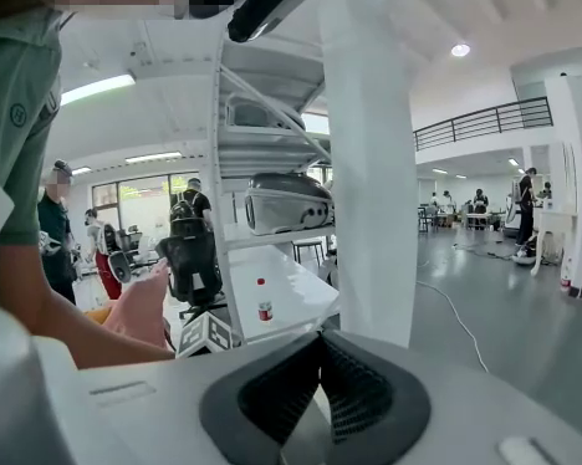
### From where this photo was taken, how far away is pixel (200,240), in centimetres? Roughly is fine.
The depth is 175 centimetres.

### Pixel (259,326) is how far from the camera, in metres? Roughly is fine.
Its depth is about 0.76 metres.

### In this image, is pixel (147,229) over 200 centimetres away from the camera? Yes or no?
Yes.

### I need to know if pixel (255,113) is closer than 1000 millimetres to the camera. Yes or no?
Yes.

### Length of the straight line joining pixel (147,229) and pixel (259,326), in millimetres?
Around 5870 millimetres.

